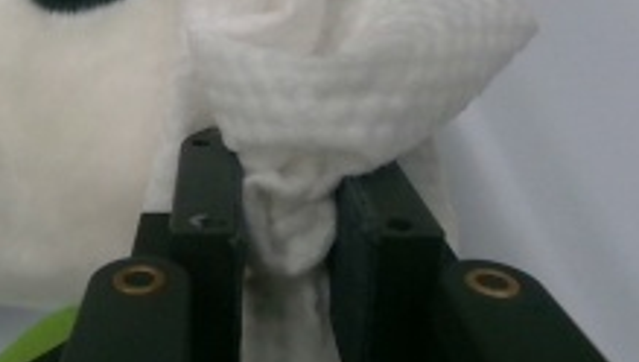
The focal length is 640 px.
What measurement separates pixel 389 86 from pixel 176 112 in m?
0.031

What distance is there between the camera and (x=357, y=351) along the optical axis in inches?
3.25

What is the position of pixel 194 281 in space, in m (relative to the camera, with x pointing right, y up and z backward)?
(-0.015, -0.012, -0.075)

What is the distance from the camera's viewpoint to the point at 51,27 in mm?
101

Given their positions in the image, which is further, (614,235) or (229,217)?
(614,235)

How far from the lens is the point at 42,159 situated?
0.099 m

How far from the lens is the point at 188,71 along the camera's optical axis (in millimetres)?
92

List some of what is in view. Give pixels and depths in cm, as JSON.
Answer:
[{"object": "crumpled white tissue", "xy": [299, 86], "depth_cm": 8.6}]

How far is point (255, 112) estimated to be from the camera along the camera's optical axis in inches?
3.48

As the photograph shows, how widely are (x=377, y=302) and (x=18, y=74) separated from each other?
6.9 cm

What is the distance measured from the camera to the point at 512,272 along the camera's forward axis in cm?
7.7

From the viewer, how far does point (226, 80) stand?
8.8 cm

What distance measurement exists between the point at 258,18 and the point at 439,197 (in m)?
0.043

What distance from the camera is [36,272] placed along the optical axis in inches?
3.74

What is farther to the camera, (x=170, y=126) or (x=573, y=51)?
(x=573, y=51)

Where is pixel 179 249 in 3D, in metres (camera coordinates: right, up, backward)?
(-0.017, -0.008, -0.074)

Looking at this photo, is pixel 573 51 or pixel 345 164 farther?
pixel 573 51

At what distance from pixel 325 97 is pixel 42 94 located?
0.050 meters
